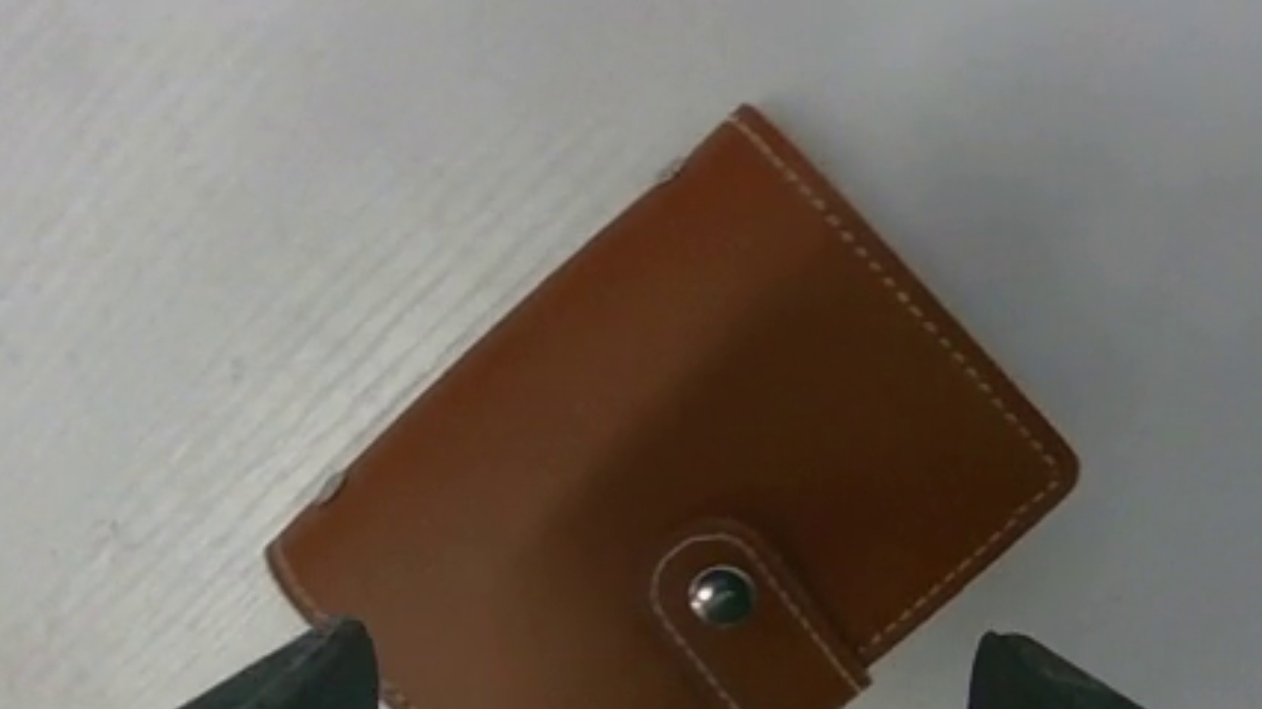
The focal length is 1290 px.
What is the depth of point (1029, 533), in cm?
21.3
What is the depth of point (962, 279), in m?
0.208
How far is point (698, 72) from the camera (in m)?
0.206
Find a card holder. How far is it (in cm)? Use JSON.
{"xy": [707, 474], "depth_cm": 19.4}
